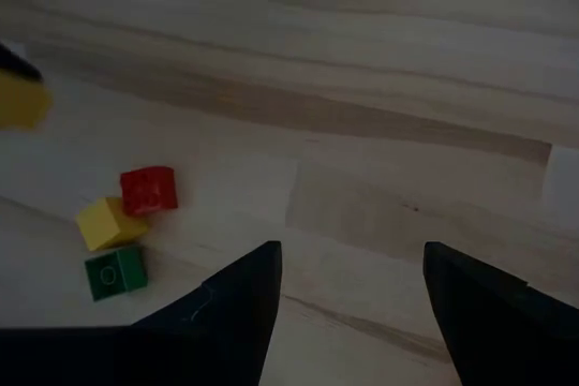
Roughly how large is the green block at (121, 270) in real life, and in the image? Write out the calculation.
True size ≈ 3.8 cm
Edge pixels: (89, 280), (141, 265)
Apparent size = √((141 - 89)² + (280 - 265)²) = 54 px
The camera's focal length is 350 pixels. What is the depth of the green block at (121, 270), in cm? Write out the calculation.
Distance = focal length × true size / apparent size = 350 × 3.8 / 54 = 24.6 cm
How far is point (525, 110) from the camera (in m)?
0.210
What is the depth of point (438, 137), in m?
0.222
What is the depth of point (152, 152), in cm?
27.1
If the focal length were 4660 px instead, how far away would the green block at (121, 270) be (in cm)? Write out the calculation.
Distance = focal length × true size / apparent size = 4660 × 3.8 / 54 = 327.9 cm
